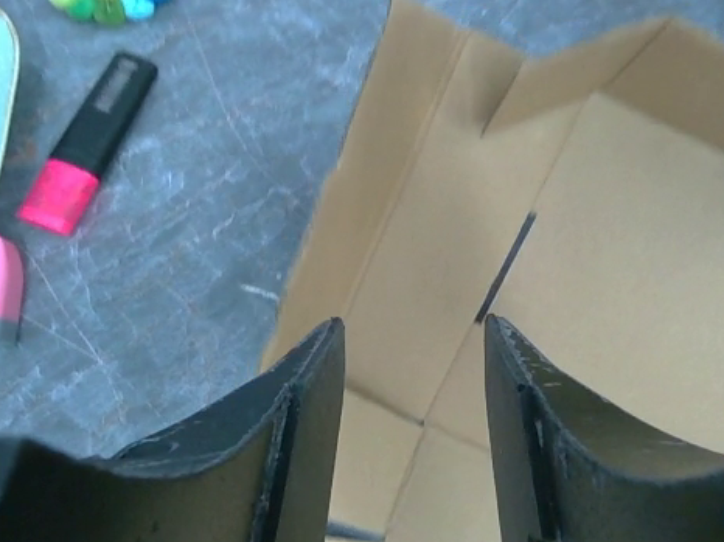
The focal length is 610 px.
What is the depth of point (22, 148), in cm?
31.7
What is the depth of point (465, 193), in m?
0.258
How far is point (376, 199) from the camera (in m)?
0.251
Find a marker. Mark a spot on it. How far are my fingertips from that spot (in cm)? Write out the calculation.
Where the fingertips would meet: pixel (413, 333), depth ≈ 14.9 cm
Marker: pixel (64, 188), depth ≈ 30.0 cm
Forward = object depth − fingertip depth = 30.0 − 14.9 = 15.1 cm
Right of the fingertips ≈ -17.5 cm
Down from the fingertips ≈ -5.2 cm
Total distance = √(forward² + right² + down²) = √(15.1² + (-17.5)² + (-5.2)²) = 23.7 cm
